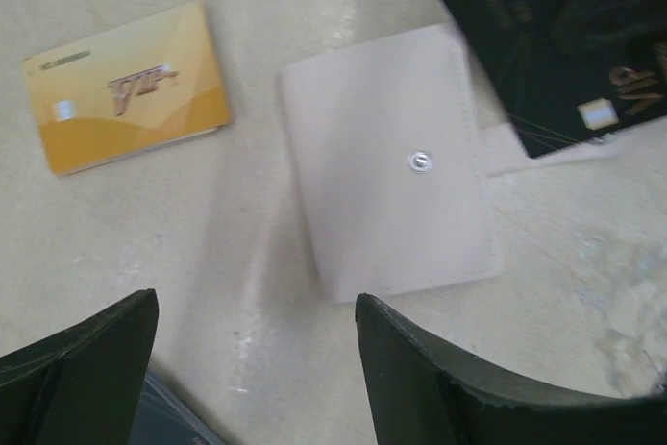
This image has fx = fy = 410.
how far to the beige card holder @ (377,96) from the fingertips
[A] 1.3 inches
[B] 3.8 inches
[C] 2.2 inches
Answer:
B
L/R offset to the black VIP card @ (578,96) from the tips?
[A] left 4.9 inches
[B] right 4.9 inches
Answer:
B
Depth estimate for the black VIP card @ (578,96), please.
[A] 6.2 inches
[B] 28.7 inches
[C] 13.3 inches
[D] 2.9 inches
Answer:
A
